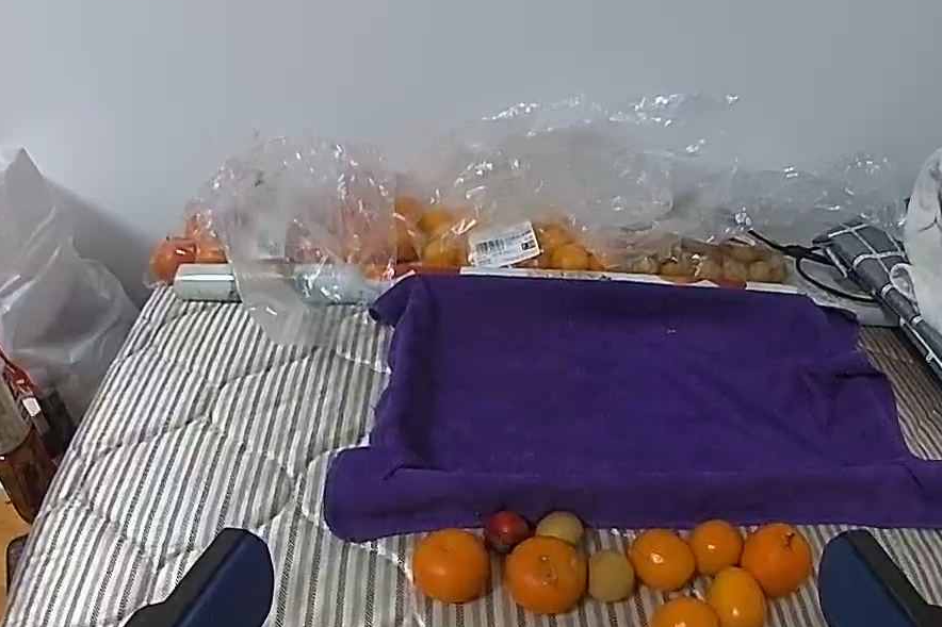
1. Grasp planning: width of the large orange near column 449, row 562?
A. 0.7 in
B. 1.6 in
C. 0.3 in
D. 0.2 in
B
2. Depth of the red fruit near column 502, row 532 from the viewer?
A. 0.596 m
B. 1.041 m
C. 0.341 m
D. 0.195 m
C
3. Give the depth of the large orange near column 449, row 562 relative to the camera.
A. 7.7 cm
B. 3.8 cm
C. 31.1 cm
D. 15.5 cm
C
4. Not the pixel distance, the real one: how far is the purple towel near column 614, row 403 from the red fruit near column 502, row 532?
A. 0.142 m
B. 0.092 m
A
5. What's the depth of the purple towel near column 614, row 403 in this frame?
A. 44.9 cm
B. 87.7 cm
A
